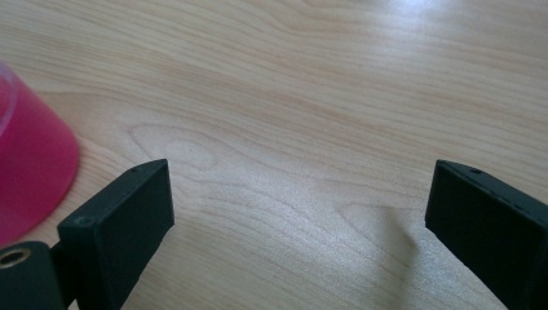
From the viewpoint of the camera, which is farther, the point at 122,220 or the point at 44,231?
the point at 44,231

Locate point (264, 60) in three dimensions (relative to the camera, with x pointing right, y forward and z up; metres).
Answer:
(-0.005, 0.150, 0.050)

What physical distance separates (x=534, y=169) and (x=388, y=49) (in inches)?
3.45

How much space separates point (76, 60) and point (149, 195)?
122mm

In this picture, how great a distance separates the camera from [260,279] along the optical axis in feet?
0.320

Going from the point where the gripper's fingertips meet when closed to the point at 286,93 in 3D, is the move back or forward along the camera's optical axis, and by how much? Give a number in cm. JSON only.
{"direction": "forward", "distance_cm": 2.6}

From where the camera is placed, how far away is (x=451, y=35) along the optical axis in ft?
0.526

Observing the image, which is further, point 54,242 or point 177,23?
point 177,23

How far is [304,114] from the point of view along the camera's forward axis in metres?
0.132

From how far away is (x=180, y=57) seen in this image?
0.150 meters

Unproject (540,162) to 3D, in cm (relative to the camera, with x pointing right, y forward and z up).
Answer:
(11.6, 12.1, -0.3)

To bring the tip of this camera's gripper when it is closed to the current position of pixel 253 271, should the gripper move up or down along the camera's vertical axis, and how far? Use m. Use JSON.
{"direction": "down", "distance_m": 0.035}

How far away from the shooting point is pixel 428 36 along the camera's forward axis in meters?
0.159

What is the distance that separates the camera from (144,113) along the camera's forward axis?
0.132m

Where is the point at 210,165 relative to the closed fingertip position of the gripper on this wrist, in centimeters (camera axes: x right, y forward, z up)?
(-3.6, 0.6, 0.2)

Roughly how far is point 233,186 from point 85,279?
63 mm

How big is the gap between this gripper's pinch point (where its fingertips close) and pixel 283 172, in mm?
7

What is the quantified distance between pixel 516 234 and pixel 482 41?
0.143 metres

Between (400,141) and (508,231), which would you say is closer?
(508,231)

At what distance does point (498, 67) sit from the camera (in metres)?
0.148

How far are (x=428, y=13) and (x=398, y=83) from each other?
64mm

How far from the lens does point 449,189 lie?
0.257 ft

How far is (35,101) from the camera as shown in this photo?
100 millimetres

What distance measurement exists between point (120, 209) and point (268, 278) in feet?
0.187

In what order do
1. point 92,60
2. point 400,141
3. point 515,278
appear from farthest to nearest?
point 92,60, point 400,141, point 515,278

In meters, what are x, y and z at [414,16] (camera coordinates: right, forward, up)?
(0.085, 0.169, 0.084)

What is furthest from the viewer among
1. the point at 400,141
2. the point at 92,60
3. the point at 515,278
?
the point at 92,60
